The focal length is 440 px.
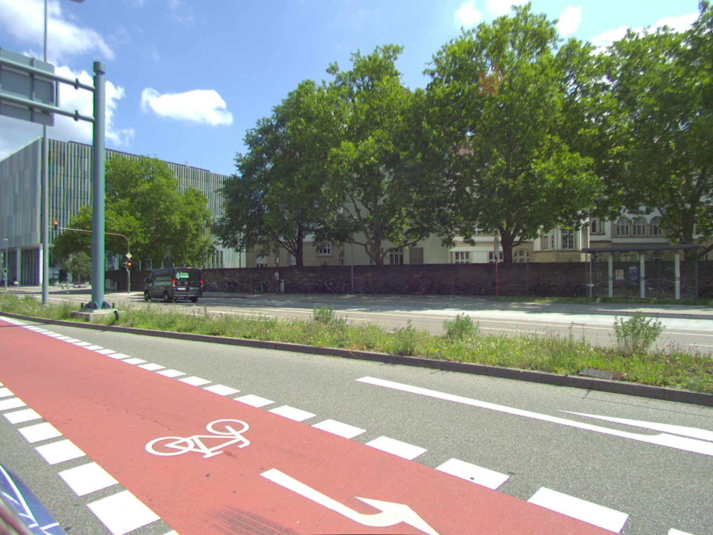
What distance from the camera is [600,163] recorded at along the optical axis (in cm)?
2609

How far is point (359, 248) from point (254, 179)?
1219cm

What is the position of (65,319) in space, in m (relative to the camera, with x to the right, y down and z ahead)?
(-8.66, 1.52, 13.47)

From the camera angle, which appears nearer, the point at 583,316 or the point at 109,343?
the point at 109,343

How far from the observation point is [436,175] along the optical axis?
84.4ft

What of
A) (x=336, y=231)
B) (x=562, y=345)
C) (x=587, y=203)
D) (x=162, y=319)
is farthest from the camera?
(x=336, y=231)

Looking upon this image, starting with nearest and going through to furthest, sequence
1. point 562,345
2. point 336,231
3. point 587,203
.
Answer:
point 562,345
point 587,203
point 336,231

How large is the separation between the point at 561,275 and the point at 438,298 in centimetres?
817

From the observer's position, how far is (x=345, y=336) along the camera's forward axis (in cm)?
843

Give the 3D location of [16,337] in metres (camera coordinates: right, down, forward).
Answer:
(-8.12, 1.63, 10.81)

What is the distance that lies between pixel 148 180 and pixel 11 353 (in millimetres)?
52474

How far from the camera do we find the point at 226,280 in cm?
4300

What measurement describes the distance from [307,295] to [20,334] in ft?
82.1

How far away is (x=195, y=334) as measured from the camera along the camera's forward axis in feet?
32.5

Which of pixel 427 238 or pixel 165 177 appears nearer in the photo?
pixel 427 238

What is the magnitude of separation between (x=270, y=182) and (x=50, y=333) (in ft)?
81.3

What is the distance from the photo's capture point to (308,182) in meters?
30.2

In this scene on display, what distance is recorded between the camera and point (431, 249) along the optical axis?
4417cm

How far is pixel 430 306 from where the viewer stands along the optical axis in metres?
23.0

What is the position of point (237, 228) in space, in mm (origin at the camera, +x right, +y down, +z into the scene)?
(-10138, -3260, 38083)

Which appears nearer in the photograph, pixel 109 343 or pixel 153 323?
pixel 109 343

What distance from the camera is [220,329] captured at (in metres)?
9.76

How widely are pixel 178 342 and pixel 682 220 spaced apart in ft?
103
